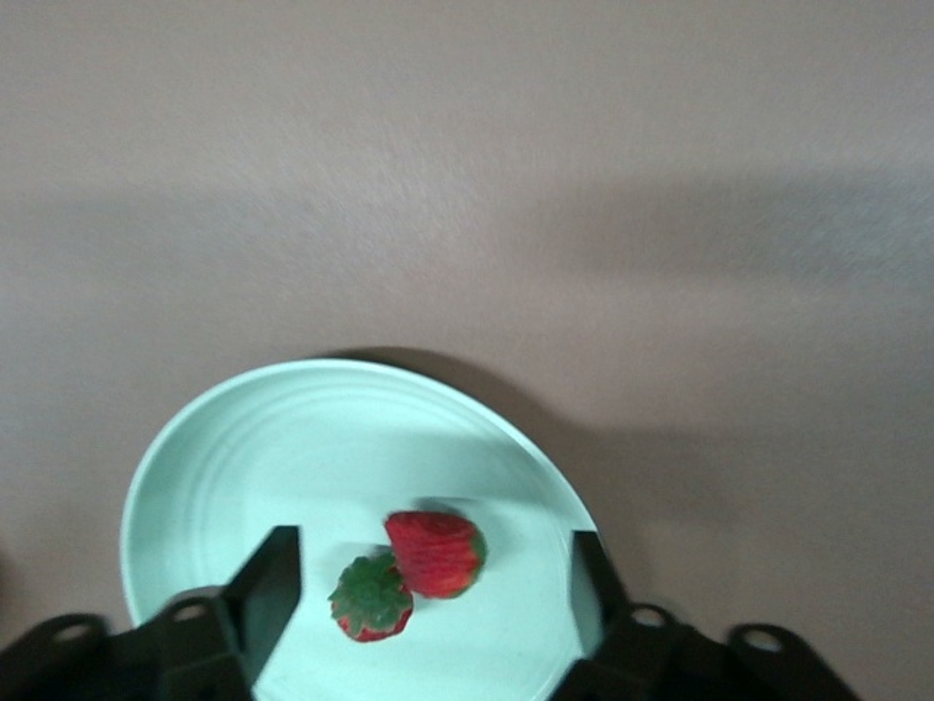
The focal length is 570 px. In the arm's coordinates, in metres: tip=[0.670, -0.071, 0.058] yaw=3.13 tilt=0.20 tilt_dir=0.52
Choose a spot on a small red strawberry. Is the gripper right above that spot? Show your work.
Small red strawberry: at (440, 548)
Where the gripper would land: (469, 492)
Gap right in the picture ≈ -0.008 m
Gap up in the picture ≈ -0.014 m
Picture right, in the arm's axes = (cos(yaw), sin(yaw)) = (cos(3.13), sin(3.13)) = (-1.000, 0.012)
Picture up, in the arm's axes = (-sin(yaw), cos(yaw)) = (-0.012, -1.000)
Move = gap right × picture right + gap up × picture up = -0.008 × (-1.000, 0.012) + (-0.014) × (-0.012, -1.000) = (0.008, 0.014) m
Goal = tip + move = (0.670, -0.071) + (0.008, 0.014) = (0.678, -0.057) m
Length of the move = √(0.008² + 0.014²) = 0.016 m
Lined up (within 0.02 m)? 0.016 < 0.02, so yes
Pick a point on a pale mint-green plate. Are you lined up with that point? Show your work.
Pale mint-green plate: at (326, 446)
Where the gripper would land: (469, 492)
Gap right in the picture ≈ -0.057 m
Gap up in the picture ≈ 0.015 m
Picture right, in the arm's axes = (cos(yaw), sin(yaw)) = (cos(3.13), sin(3.13)) = (-1.000, 0.012)
Picture up, in the arm's axes = (-sin(yaw), cos(yaw)) = (-0.012, -1.000)
Move = gap right × picture right + gap up × picture up = -0.057 × (-1.000, 0.012) + 0.015 × (-0.012, -1.000) = (0.057, -0.016) m
Goal = tip + move = (0.670, -0.071) + (0.057, -0.016) = (0.727, -0.087) m
Length of the move = √(0.057² + (-0.016)²) = 0.059 m
Lined up (within 0.02 m)? 0.059 ≥ 0.02, so no
